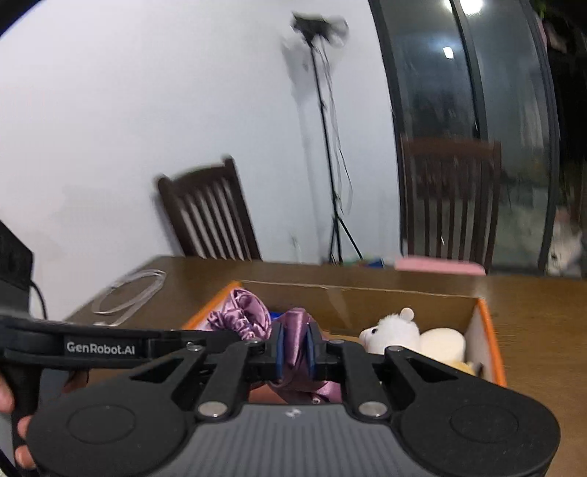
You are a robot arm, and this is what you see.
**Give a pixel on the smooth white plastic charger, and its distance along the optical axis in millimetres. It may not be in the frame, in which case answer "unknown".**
unknown

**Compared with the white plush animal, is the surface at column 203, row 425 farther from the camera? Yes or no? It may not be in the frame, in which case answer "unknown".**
No

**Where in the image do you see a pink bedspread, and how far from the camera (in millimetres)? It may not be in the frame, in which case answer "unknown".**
unknown

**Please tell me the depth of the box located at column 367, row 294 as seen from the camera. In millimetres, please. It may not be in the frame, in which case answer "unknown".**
Somewhere near 319 mm.

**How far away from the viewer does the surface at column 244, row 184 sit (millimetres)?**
The camera is 1185 mm from the surface at column 244, row 184.

